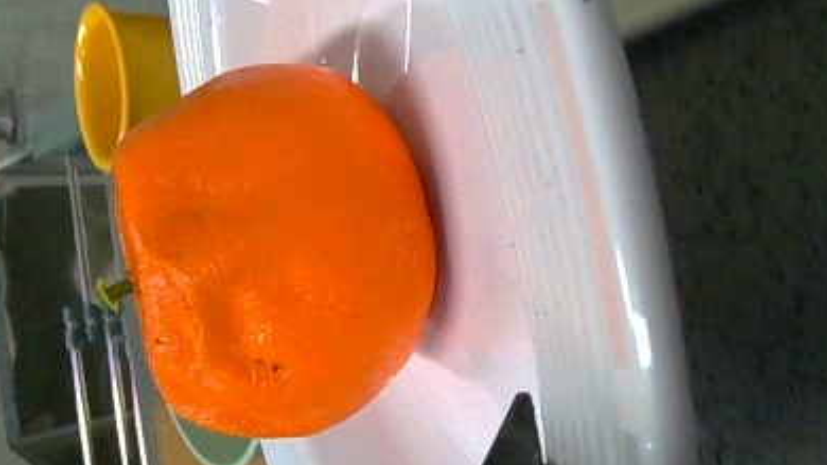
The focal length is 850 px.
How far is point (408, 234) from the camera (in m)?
0.155
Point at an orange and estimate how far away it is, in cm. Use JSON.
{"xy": [276, 232], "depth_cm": 14.2}
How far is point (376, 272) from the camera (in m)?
0.149
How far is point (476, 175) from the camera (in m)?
0.149
